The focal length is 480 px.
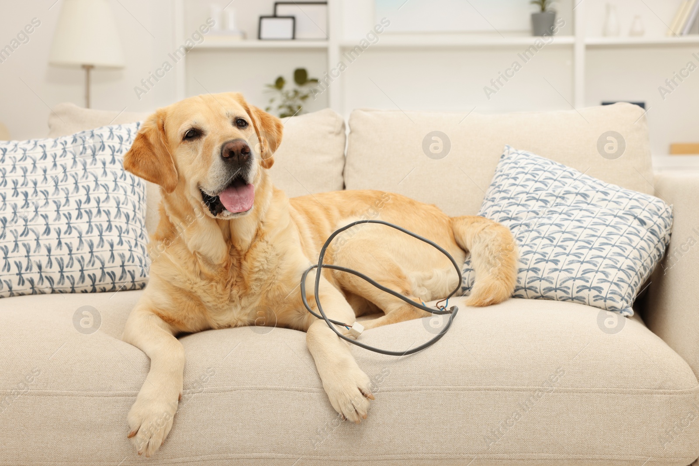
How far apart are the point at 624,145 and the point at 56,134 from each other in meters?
2.41

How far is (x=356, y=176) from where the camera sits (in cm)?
207

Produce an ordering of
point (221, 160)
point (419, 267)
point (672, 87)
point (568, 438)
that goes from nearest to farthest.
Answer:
point (568, 438), point (221, 160), point (419, 267), point (672, 87)

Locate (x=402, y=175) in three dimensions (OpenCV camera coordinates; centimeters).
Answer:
(22, -24, 201)

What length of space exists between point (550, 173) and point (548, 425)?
968 millimetres

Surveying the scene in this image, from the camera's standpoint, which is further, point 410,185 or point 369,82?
point 369,82

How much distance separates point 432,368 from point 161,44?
3.65 metres

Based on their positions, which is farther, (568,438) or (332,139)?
(332,139)

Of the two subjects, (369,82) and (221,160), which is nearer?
(221,160)

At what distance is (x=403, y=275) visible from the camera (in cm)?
156

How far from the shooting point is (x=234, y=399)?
1.06m

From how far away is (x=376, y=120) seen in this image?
6.98 feet

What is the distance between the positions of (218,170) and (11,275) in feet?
3.00

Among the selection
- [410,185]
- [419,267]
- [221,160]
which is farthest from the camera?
[410,185]

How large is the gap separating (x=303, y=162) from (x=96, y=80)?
2.62m

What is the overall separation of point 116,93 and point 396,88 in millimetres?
2217

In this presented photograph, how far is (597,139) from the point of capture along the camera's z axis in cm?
192

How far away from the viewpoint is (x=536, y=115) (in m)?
2.05

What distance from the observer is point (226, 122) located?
1431 mm

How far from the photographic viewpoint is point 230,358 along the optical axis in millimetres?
1121

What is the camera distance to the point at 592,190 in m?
1.62

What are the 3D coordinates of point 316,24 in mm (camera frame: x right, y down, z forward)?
(-267, -1667, 3832)

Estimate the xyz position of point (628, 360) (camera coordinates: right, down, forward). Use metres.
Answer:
(0.63, 0.29, 1.08)
